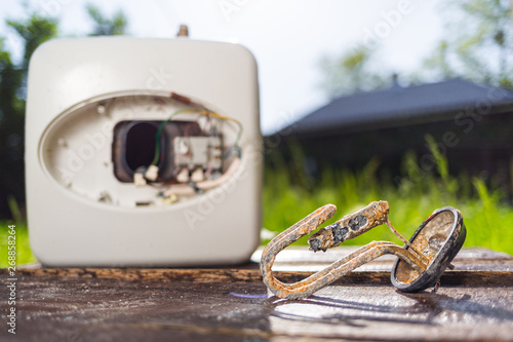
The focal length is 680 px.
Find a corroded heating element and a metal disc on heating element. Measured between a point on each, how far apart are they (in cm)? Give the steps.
Corroded heating element: pixel (332, 240), depth ≈ 68.6 cm
Metal disc on heating element: pixel (434, 247), depth ≈ 71.8 cm
Difference in the image plane ≈ 11.1 cm
Depth difference = 71.8 - 68.6 = 3.2 cm
Distance = sqrt(difference in the image plane^2 + depth difference^2) = sqrt(11.1^2 + 3.2^2) = 11.6 cm
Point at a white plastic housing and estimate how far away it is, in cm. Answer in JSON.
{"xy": [86, 162], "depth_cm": 90.5}
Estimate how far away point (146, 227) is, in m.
0.87
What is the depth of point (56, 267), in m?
0.89
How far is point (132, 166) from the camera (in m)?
0.93
